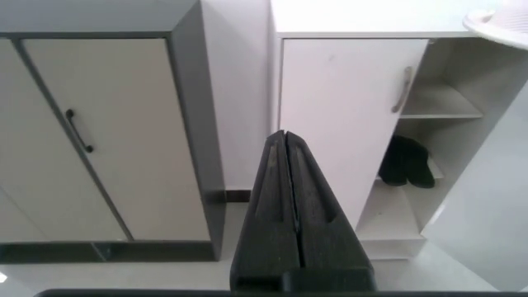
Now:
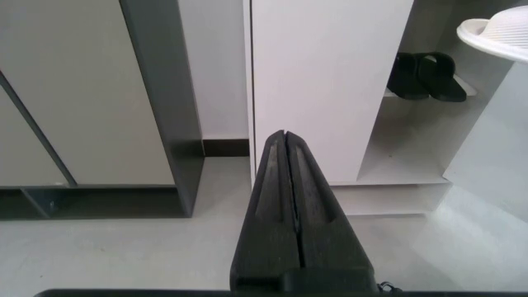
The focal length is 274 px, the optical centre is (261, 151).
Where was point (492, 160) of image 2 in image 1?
[455, 230]
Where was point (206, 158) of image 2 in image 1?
[228, 204]
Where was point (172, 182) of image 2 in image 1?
[209, 239]
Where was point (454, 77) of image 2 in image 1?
[428, 162]
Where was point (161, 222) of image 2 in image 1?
[195, 264]
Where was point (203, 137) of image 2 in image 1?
[226, 187]
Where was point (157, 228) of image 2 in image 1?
[193, 270]
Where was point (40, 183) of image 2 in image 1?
[106, 239]
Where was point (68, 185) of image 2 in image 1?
[127, 240]
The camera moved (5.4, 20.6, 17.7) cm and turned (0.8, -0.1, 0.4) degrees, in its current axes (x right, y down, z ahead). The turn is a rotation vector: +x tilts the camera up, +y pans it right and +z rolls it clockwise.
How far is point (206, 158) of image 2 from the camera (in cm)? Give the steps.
In image 1: (228, 204)
Lens distortion: small
Without the rotation = (228, 204) rotated by (-0.8, 0.1, -0.4) degrees = (229, 208)
Disparity in y = 208 - 158 = 50 px
Pixels from centre = 208 - 151 = 57 px
Depth = (focal length × move down - pixels from centre × move ahead) / disparity = (274 × 20.6 - 57 × 17.7) / 50 = (5644.4 - 1008.9) / 50 = 4635.5 / 50 = 92.7 cm
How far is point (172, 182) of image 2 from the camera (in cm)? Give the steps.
In image 1: (209, 239)
Lens distortion: small
Without the rotation = (209, 239) rotated by (-0.8, 0.1, -0.4) degrees = (210, 244)
Disparity in y = 244 - 182 = 62 px
Pixels from centre = 244 - 151 = 93 px
Depth = (focal length × move down - pixels from centre × move ahead) / disparity = (274 × 20.6 - 93 × 17.7) / 62 = (5644.4 - 1646.1) / 62 = 3998.3 / 62 = 64.5 cm
